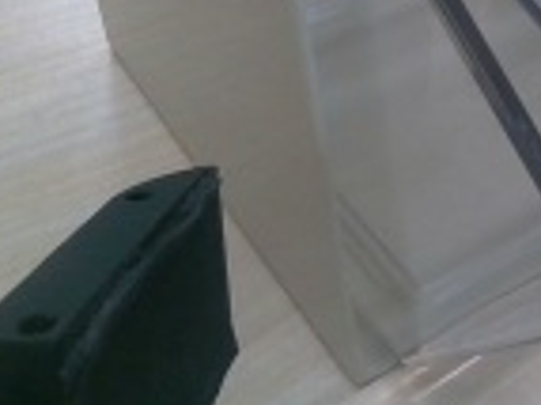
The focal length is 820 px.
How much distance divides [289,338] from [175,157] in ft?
0.196

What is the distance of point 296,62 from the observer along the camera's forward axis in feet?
0.408

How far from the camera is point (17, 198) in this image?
0.204 m

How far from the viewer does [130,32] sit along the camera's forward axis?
20.8 centimetres

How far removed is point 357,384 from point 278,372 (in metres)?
0.016

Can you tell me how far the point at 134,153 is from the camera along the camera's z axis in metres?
0.212

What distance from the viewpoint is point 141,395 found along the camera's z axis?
0.080m

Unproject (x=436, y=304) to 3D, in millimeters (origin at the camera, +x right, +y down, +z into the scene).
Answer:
(36, 22, 175)

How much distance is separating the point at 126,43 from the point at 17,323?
156 mm

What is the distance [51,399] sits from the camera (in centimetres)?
6.9

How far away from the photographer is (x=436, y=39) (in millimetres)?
235

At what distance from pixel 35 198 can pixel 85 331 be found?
0.451ft

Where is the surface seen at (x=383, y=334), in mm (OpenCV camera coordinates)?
(23, 26, 164)

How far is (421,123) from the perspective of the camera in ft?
0.703

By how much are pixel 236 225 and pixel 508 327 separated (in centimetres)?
6.6

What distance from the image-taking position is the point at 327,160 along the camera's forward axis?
13.4cm

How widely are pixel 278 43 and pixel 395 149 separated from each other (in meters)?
0.087

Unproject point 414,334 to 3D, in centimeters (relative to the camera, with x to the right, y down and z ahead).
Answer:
(3.0, 2.7, 16.8)
